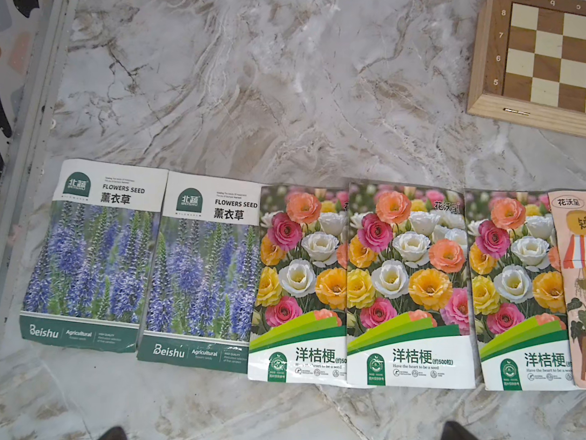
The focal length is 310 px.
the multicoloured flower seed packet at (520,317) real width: 0.085 m.
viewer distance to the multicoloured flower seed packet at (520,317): 0.284 m.
